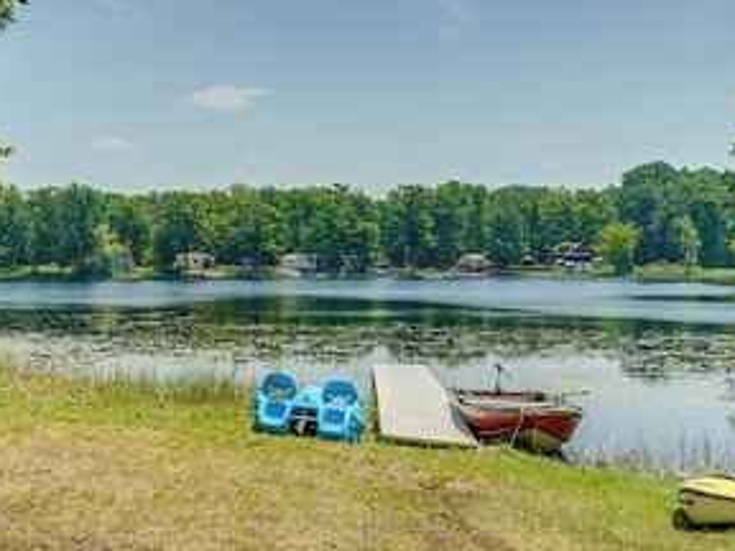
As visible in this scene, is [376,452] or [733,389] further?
[733,389]

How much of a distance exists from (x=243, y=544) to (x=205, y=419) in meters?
6.56

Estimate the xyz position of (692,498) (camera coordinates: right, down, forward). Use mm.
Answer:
(2366, 1700, 8116)

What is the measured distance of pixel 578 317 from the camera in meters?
44.2

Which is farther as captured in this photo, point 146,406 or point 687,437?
point 687,437

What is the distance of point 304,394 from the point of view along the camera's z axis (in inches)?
498

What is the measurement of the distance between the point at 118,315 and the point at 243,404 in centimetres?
2782

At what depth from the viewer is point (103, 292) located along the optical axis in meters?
71.4

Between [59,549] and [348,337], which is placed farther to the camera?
[348,337]

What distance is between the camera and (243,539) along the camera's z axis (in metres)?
6.31

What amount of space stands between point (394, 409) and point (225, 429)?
11.8ft

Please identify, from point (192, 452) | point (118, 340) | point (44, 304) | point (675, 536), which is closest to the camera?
point (675, 536)

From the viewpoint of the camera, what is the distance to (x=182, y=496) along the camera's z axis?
7.39 m

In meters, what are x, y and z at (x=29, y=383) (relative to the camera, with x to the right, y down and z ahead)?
(-5.59, 1.82, 15.25)

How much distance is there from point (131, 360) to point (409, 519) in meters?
16.0

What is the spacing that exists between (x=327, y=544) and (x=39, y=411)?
21.8 ft

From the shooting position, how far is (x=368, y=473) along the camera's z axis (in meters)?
9.03

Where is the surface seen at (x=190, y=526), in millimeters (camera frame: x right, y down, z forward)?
(-1218, 1727, 6509)

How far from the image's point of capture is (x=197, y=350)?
2538 centimetres

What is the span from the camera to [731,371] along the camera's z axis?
2517 centimetres

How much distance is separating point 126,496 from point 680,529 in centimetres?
415

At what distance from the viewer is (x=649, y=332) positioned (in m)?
36.0

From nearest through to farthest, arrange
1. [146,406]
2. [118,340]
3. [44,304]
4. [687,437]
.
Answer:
[146,406]
[687,437]
[118,340]
[44,304]
